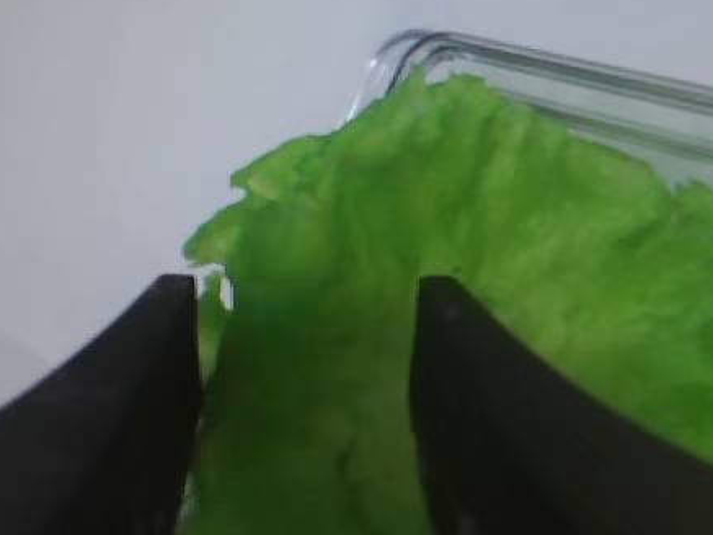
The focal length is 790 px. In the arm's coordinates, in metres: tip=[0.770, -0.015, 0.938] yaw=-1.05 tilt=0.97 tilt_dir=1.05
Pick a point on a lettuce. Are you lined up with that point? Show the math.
Lettuce: at (501, 297)
Where the gripper would land if it went straight down: (316, 394)
Offset right in the image ~ 0.016 m
Offset up in the image ~ 0.021 m
Image right, in the arm's axes = (cos(yaw), sin(yaw)) = (cos(-1.05), sin(-1.05)) = (0.498, -0.867)
Image up, in the arm's axes = (-sin(yaw), cos(yaw)) = (0.867, 0.498)
Move = offset right * image right + offset up * image up = 0.016 * (0.498, -0.867) + 0.021 * (0.867, 0.498) = (0.026, -0.003) m
New position = tip + move = (0.770, -0.015) + (0.026, -0.003) = (0.796, -0.018) m
Distance to move = sqrt(0.026**2 + (-0.003)**2) = 0.026 m
Lined up (within 0.02 m)? 0.026 >= 0.02, so no
